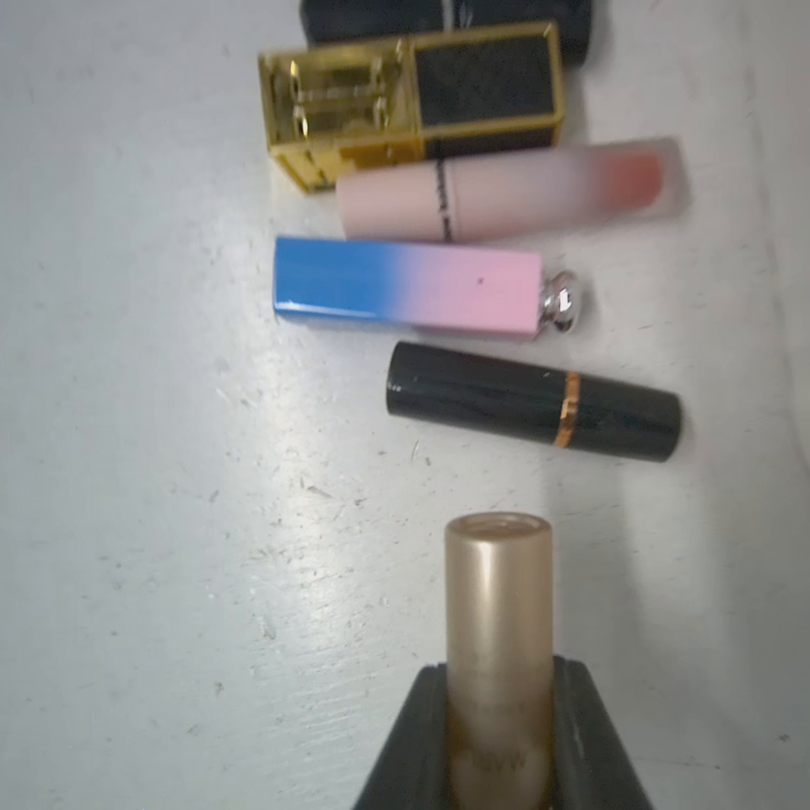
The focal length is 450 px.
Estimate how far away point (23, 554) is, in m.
0.136
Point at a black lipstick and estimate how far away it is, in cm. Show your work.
Position in the image: (532, 403)
Endpoints: (387, 376), (681, 431)
Size in pixels = sqrt((681 - 387)^2 + (431 - 376)^2) = 299 px
Real size ≈ 8.1 cm
Depth = focal length * real size / size in pixels = 450 * 8.1 / 299 = 12.2 cm
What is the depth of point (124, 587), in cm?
13.7
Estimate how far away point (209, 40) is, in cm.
13.4
